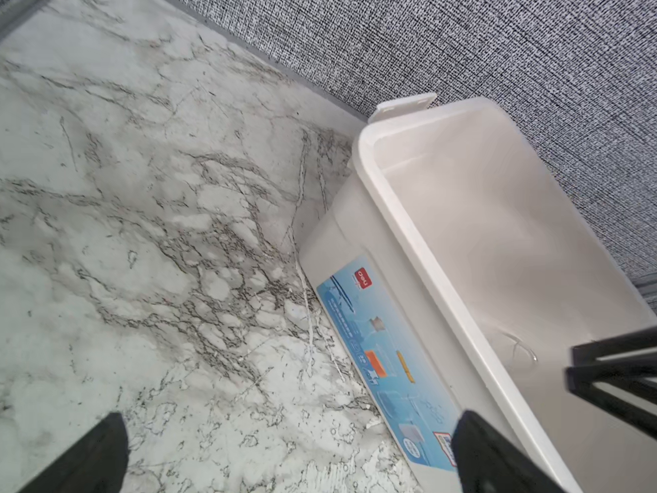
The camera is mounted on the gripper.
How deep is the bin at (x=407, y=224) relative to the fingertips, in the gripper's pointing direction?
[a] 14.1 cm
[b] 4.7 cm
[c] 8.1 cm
a
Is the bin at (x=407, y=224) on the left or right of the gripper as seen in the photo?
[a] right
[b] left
a
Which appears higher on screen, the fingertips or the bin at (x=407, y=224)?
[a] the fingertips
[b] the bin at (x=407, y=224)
b
